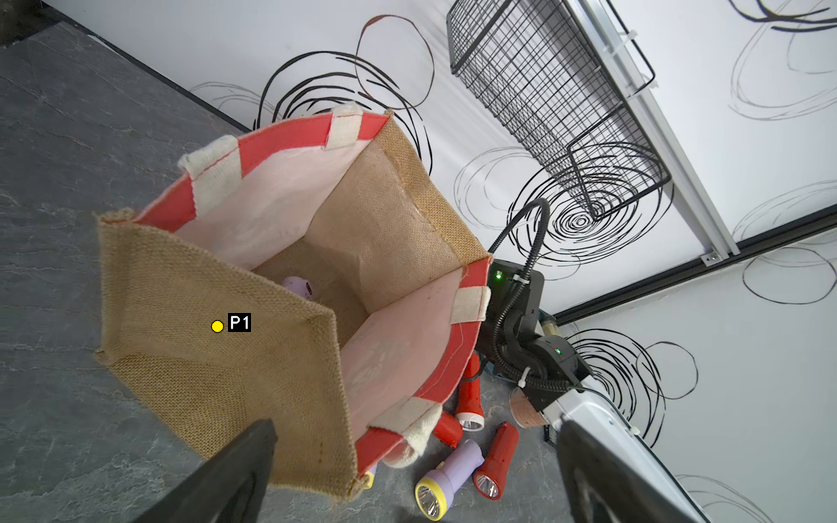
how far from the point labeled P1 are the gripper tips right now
156 mm.
